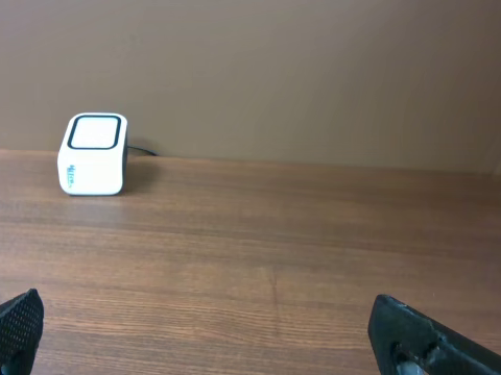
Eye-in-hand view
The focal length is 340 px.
the white scanner distance (gripper tips) = 426mm
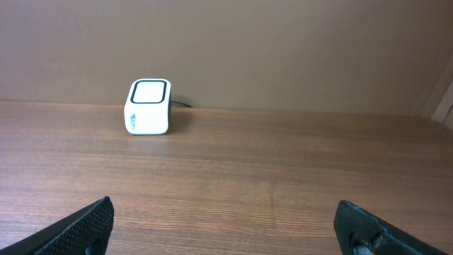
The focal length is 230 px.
the white scanner distance (gripper tips) = 430mm
